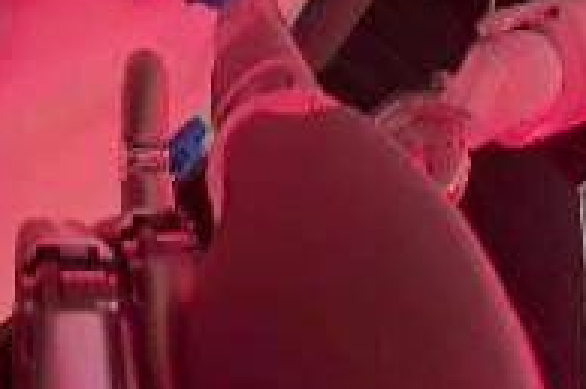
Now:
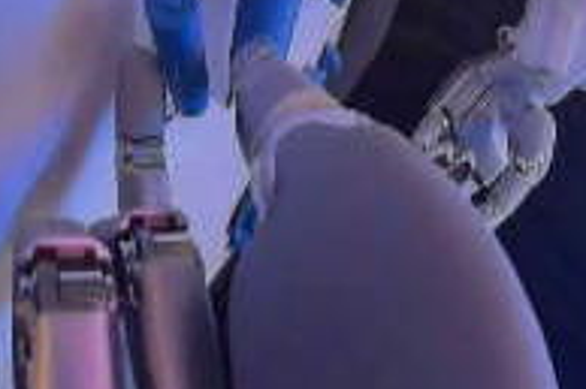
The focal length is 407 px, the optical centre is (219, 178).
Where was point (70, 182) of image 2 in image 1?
[32, 2]
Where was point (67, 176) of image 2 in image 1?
out of view
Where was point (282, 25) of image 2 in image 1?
out of view
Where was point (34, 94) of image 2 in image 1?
out of view
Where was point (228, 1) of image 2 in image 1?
out of view
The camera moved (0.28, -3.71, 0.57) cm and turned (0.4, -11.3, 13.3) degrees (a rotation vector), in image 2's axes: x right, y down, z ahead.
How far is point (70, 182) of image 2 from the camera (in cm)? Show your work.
Match in image 1: (32, 2)
Lens distortion: too large to triangulate
Estimated depth ≈ 13.9 cm
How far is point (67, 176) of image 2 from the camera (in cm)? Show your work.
Match in image 1: out of view, so can't triangulate
Estimated depth ≈ 13.6 cm
